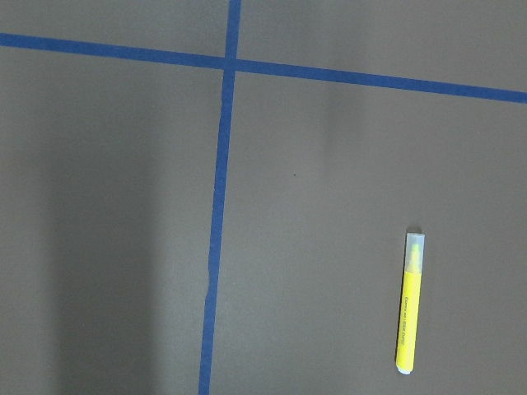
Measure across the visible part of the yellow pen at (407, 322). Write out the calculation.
Real size ~ 13.7 cm
Opposite edges: (403, 373), (415, 233)
Apparent size = sqrt((415 - 403)**2 + (373 - 233)**2) = 141 px
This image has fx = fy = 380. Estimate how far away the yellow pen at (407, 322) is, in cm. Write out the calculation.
Depth = focal length * real size / apparent size = 380 * 13.7 / 141 = 36.9 cm
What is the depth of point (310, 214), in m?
0.348
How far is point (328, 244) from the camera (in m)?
0.352
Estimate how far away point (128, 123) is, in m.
0.325
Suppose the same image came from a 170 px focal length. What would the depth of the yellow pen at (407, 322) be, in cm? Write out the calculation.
Depth = focal length * real size / apparent size = 170 * 13.7 / 141 = 16.5 cm
